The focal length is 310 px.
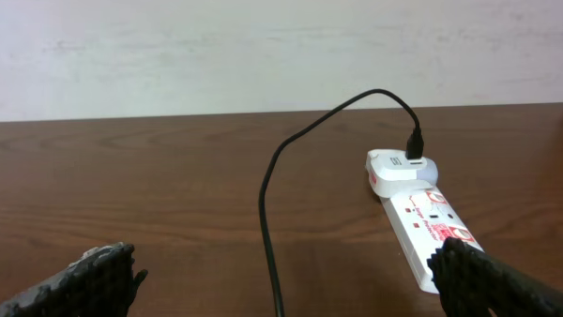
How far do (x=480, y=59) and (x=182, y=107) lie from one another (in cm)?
57.5

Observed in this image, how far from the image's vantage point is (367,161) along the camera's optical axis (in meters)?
0.38

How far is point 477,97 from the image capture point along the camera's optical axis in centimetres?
59.7

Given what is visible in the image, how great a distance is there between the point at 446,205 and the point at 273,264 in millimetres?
188

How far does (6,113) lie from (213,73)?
450 mm

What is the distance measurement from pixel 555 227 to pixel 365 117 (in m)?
0.32

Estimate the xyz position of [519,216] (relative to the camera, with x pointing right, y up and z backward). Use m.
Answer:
(0.261, -0.063, -0.334)

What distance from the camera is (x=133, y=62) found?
567 mm

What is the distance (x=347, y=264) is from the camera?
0.947 feet

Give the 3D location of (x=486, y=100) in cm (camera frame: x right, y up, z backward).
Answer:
(40.4, 11.4, -60.0)

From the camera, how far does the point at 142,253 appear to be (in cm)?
31.4

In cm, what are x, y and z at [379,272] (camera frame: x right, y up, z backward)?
(9.0, -10.4, -27.9)

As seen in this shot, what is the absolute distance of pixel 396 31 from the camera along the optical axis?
538 mm

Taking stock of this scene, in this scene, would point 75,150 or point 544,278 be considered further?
point 75,150

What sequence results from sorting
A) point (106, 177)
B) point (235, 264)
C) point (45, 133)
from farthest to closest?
1. point (45, 133)
2. point (106, 177)
3. point (235, 264)

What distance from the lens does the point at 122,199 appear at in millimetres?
397

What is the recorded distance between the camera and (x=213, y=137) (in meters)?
0.54

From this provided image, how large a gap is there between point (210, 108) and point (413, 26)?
1.323 ft

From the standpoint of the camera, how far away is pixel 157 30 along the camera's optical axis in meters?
0.54

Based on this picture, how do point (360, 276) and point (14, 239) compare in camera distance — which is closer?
point (360, 276)

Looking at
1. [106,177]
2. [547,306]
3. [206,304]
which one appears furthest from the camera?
[106,177]

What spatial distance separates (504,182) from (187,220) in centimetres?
39.5
